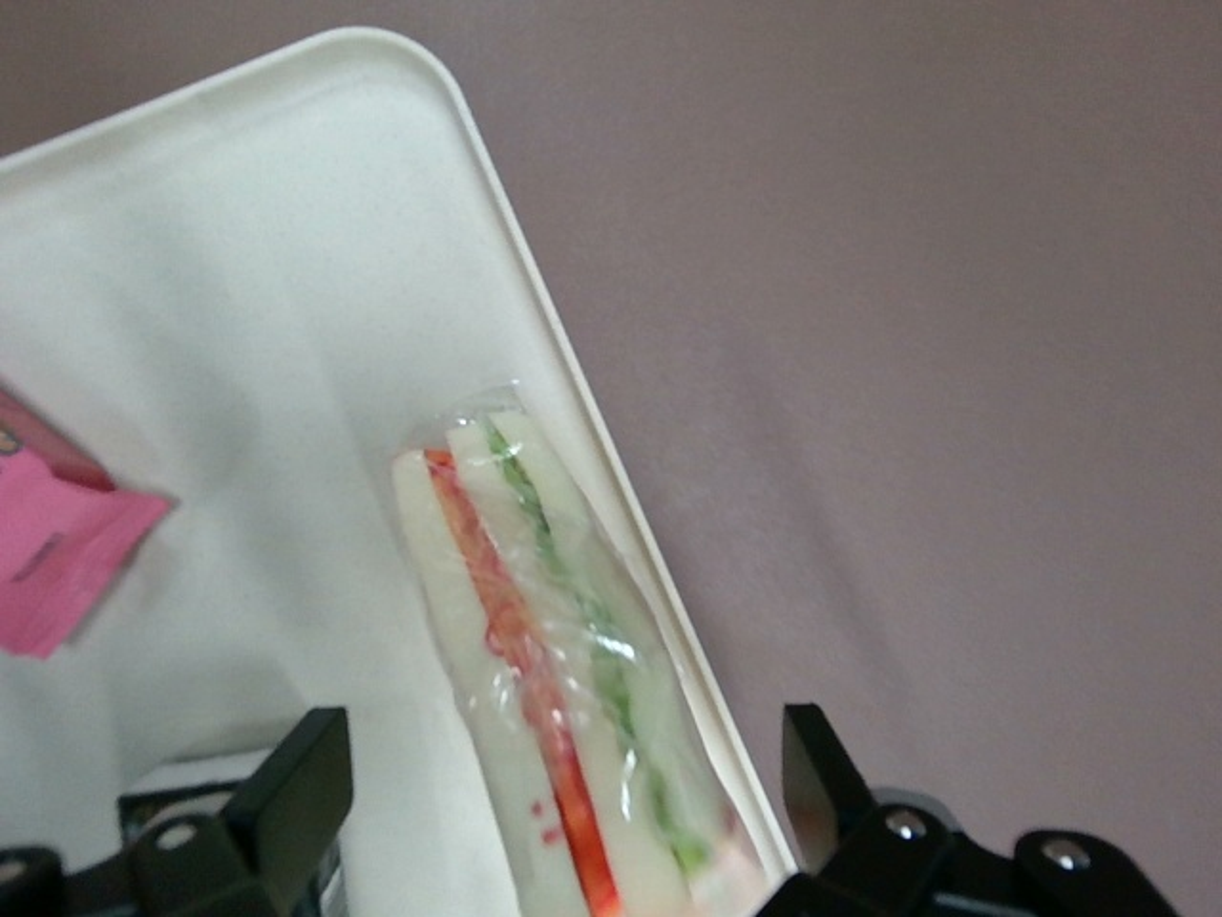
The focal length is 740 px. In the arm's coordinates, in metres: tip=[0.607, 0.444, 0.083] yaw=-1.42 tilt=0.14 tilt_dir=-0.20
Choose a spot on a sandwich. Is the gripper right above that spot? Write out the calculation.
Sandwich: pixel (537, 633)
Going straight down, the gripper lands at: (575, 673)
Gap right in the picture ≈ -0.009 m
Gap up in the picture ≈ 0.009 m
Picture right, in the arm's axes = (cos(yaw), sin(yaw)) = (cos(-1.42), sin(-1.42)) = (0.150, -0.989)
Picture up, in the arm's axes = (-sin(yaw), cos(yaw)) = (0.989, 0.150)
Move = gap right × picture right + gap up × picture up = -0.009 × (0.150, -0.989) + 0.009 × (0.989, 0.150) = (0.008, 0.010) m
Goal = tip + move = (0.607, 0.444) + (0.008, 0.010) = (0.615, 0.454) m
Length of the move = √(0.008² + 0.010²) = 0.013 m
Lined up (within 0.02 m)? 0.013 < 0.02, so yes
